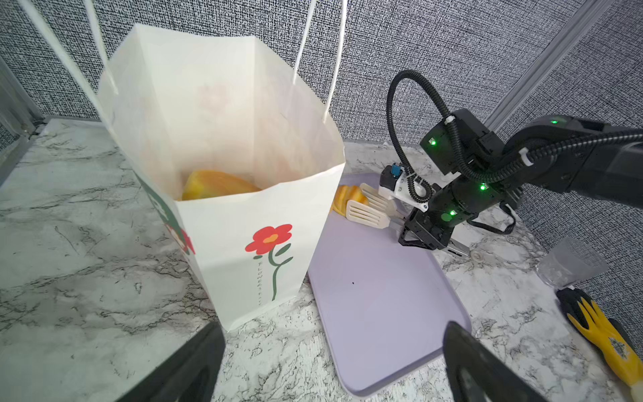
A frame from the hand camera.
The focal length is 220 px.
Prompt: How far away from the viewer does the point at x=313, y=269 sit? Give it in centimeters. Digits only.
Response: 38.5

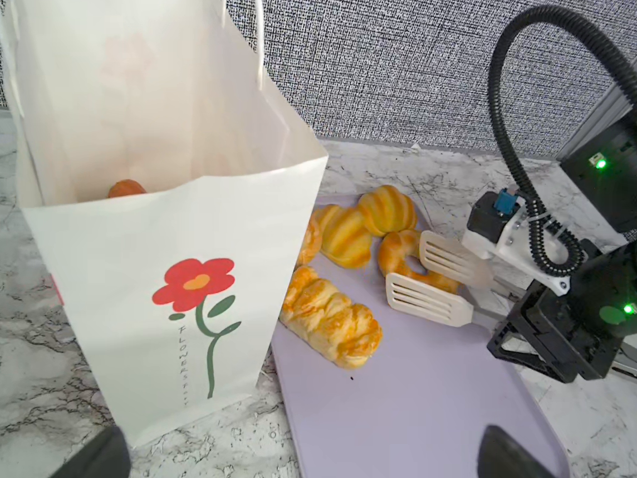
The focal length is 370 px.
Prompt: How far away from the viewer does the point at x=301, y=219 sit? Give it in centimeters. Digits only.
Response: 17.6

